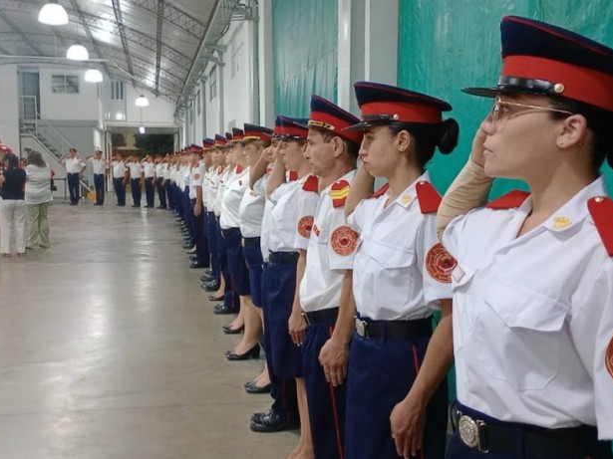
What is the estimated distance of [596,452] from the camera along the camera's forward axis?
3.87 feet

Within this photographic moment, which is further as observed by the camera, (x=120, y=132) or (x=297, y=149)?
(x=120, y=132)

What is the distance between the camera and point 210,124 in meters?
16.5

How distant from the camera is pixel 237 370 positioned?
431 cm

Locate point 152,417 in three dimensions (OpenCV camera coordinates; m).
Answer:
(-0.82, 1.00, 3.51)

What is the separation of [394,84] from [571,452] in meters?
3.03

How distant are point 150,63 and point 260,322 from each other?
18715 mm

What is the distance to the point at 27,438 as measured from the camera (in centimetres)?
325

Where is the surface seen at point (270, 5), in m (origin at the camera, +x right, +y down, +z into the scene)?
(-0.46, -2.89, 8.48)

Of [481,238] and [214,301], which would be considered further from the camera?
[214,301]

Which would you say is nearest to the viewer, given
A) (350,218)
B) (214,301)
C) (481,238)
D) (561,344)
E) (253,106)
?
(561,344)

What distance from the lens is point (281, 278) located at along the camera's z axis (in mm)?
3119

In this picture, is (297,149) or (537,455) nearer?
(537,455)

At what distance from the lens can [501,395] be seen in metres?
1.19

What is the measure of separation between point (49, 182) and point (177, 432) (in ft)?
22.7

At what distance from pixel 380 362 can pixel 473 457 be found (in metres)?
0.63

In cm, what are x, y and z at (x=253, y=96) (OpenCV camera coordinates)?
(-71, -180, 884)

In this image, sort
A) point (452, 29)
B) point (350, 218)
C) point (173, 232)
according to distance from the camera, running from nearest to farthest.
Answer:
point (350, 218)
point (452, 29)
point (173, 232)

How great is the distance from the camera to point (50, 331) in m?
5.30

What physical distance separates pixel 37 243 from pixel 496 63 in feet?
29.2

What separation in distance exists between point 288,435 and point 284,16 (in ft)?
17.7

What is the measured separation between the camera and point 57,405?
3.69 m

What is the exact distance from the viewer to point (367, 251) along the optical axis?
6.42 ft
